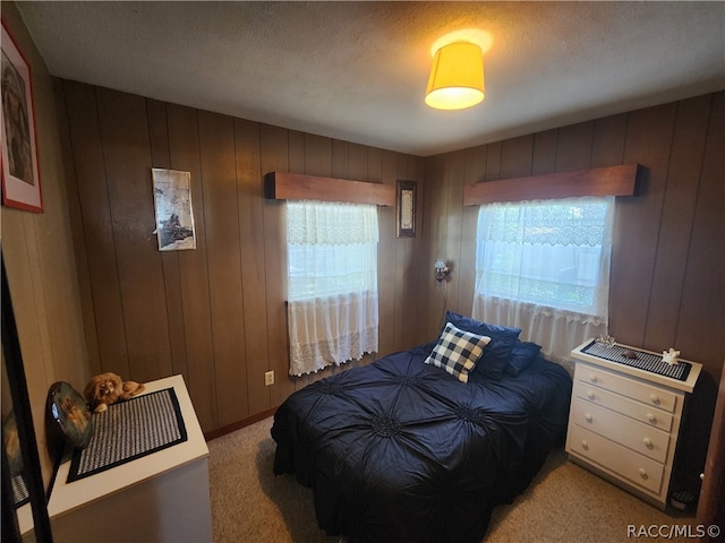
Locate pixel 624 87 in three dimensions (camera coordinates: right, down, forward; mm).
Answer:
(1420, -997, 1669)

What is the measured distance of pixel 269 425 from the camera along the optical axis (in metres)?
2.46

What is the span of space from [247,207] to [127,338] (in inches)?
44.3

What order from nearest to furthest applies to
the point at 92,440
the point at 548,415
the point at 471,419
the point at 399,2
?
1. the point at 399,2
2. the point at 92,440
3. the point at 471,419
4. the point at 548,415

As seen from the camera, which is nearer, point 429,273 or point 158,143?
point 158,143

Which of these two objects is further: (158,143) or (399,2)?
(158,143)

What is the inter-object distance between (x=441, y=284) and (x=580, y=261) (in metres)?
1.26

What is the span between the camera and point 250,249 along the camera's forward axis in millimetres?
2289

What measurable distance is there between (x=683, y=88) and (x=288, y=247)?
8.46 feet

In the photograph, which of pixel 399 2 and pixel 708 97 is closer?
pixel 399 2

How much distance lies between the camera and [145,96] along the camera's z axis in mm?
1819

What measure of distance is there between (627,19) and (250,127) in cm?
207

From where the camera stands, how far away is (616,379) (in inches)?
72.0

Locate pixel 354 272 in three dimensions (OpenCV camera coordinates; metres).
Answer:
(-0.08, 0.01, 2.84)

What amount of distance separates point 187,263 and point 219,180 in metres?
0.60

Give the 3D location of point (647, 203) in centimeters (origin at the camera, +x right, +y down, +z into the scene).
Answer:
(180, -43, 195)

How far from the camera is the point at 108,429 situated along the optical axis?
1362 mm

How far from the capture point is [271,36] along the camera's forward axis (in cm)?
127

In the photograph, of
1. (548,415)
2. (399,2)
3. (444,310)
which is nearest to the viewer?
(399,2)

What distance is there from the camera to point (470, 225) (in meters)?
2.90

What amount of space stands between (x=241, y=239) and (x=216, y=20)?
4.35 feet

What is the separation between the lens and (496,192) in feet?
8.45

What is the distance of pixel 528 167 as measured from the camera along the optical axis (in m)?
2.48
